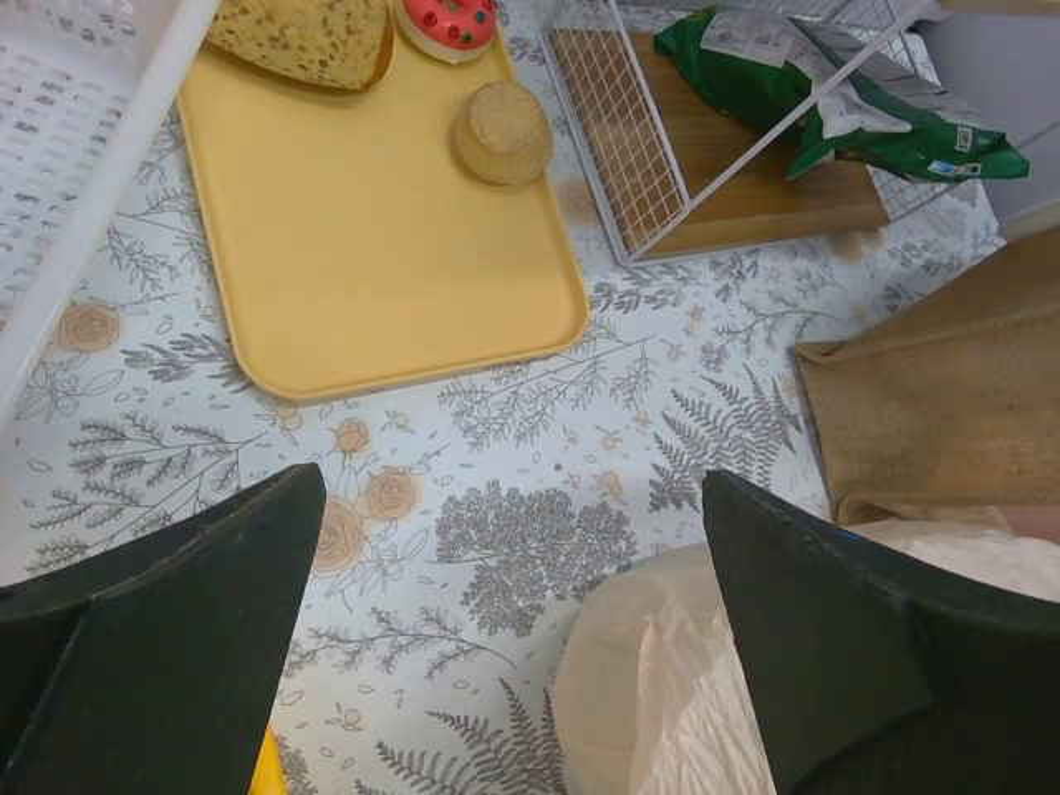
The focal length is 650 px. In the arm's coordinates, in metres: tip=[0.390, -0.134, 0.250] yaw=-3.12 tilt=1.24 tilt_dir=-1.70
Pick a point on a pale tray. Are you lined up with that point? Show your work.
Pale tray: pixel (366, 232)
Spot straight below the gripper: (347, 562)
Error right in the picture ≈ -0.007 m (as if seen from straight overhead; perspective puts the point's pixel right of the landing spot)
Error up in the picture ≈ 0.193 m
Picture right, in the arm's axes = (cos(yaw), sin(yaw)) = (cos(-3.12), sin(-3.12)) = (-1.000, -0.022)
Picture up, in the arm's axes = (-sin(yaw), cos(yaw)) = (0.022, -1.000)
Move = error right × picture right + error up × picture up = -0.007 × (-1.000, -0.022) + 0.193 × (0.022, -1.000) = (0.011, -0.193) m
Target = tip + move = (0.390, -0.134) + (0.011, -0.193) = (0.401, -0.327) m
Distance to move = √(0.011² + (-0.193)²) = 0.193 m
Lined up (within 0.02 m)? 0.193 ≥ 0.02, so no
